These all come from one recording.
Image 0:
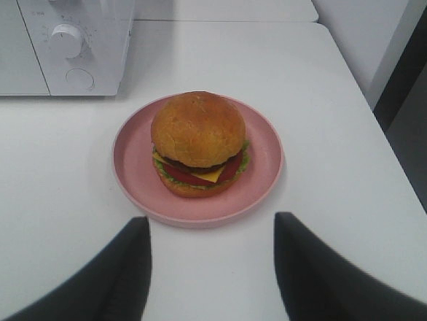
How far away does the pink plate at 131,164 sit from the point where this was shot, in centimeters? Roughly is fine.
44 centimeters
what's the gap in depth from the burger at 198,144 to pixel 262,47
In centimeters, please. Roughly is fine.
28 centimeters
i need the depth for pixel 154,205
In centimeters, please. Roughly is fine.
40 centimeters
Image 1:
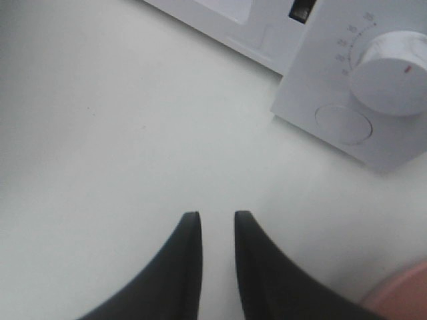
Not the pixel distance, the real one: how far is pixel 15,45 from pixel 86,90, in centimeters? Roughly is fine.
7 centimeters
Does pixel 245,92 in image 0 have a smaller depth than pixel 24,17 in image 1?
No
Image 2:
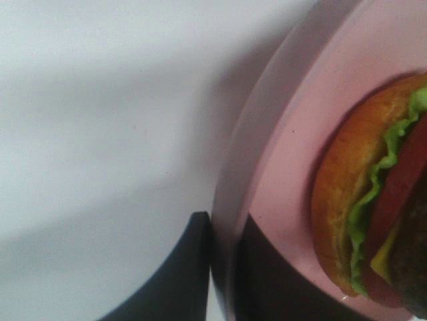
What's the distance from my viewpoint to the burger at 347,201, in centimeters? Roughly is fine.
12 centimeters
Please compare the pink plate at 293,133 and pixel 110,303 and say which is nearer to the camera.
The pink plate at 293,133
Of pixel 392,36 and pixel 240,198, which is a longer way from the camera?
Pixel 392,36
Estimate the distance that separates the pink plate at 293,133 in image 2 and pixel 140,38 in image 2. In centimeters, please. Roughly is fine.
8 centimeters
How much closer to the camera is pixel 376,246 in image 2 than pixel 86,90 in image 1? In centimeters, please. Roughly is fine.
14 centimeters
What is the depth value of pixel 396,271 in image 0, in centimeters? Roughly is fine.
38 centimeters
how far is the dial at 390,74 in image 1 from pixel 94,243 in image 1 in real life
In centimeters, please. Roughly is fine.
19 centimeters
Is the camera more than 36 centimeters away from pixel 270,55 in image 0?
Yes
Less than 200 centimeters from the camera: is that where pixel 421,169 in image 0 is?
Yes
